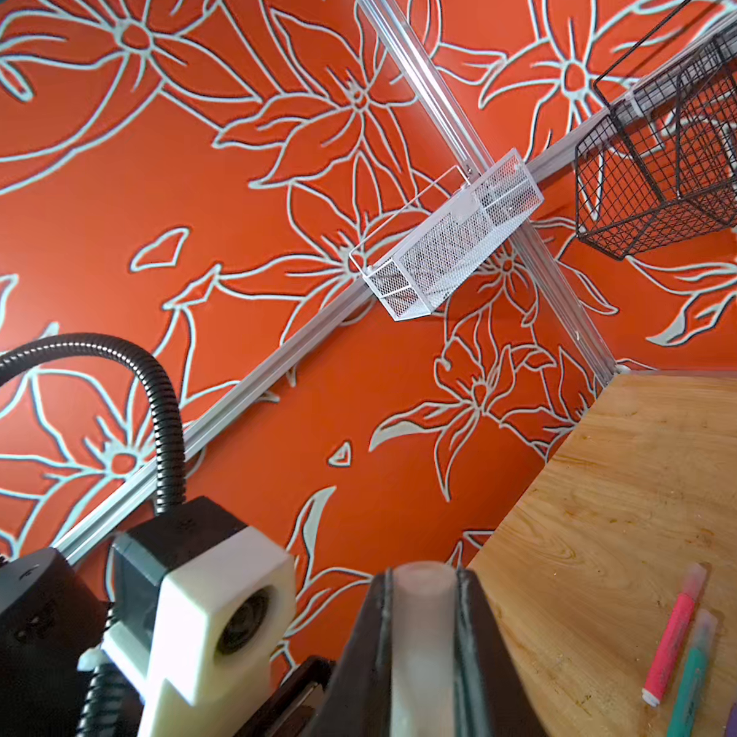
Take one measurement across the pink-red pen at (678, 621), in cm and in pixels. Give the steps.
Real span ≈ 13.4 cm
Endpoints: (648, 703), (700, 565)
Span in the image = √((700 − 648)² + (703 − 565)²) = 147 px
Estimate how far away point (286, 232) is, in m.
0.617
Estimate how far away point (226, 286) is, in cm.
58.4
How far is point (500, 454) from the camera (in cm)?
75.8
